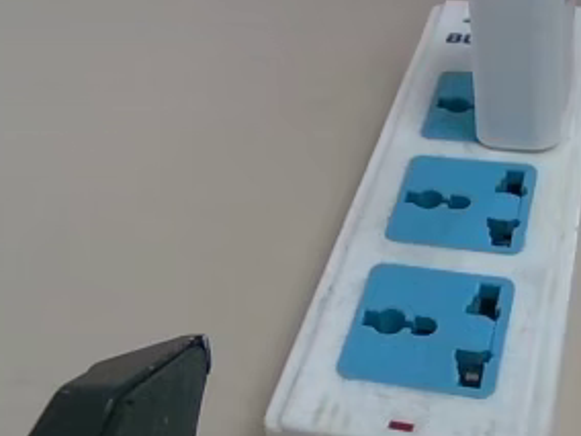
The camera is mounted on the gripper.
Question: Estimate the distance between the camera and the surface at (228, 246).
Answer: About 23.3 centimetres.

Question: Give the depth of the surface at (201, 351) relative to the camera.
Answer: About 10.4 centimetres.

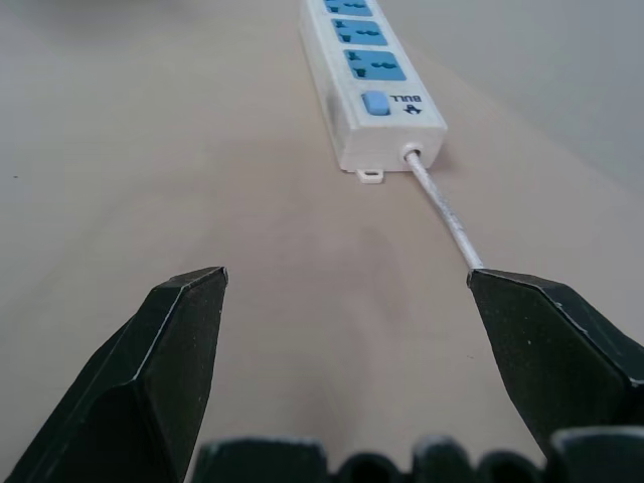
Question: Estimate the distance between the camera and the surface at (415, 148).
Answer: About 22.2 centimetres.

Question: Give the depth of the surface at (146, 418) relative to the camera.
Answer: About 6.1 centimetres.

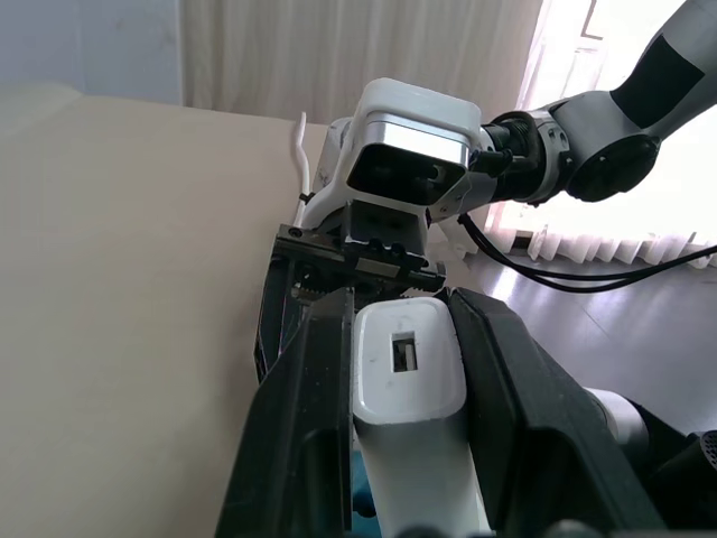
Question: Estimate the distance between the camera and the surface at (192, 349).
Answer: About 21.4 centimetres.

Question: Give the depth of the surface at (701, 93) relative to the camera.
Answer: About 25.9 centimetres.

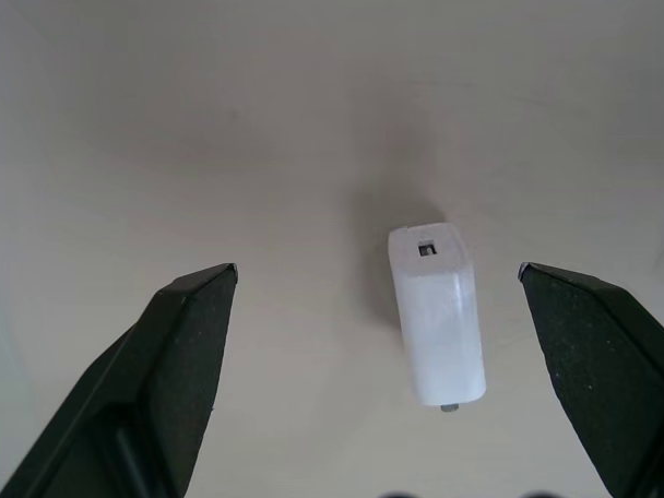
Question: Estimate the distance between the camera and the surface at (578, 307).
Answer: About 7.9 centimetres.

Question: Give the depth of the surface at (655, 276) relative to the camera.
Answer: About 14.3 centimetres.

